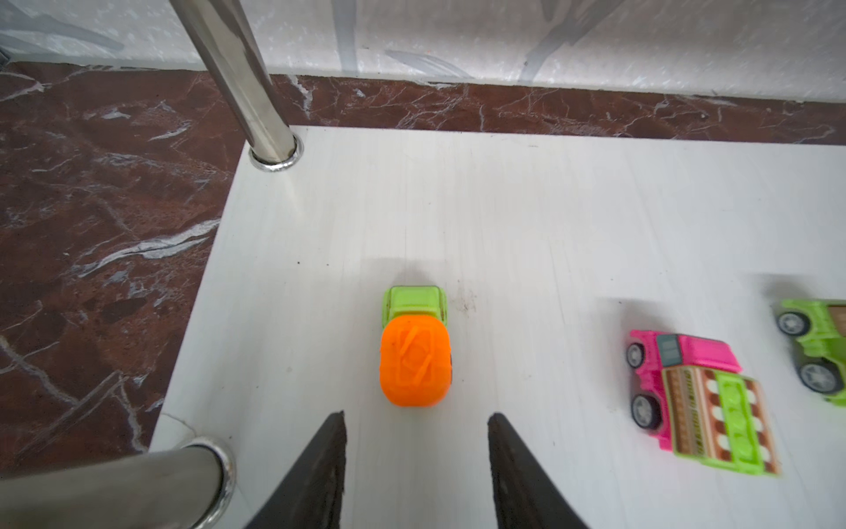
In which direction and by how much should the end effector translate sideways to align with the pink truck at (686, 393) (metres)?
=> Best guess: 0.098m to the right.
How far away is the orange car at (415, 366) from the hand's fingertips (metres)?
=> 0.019m in a straight line.
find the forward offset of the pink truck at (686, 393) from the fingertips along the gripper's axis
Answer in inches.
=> About 0.6in.
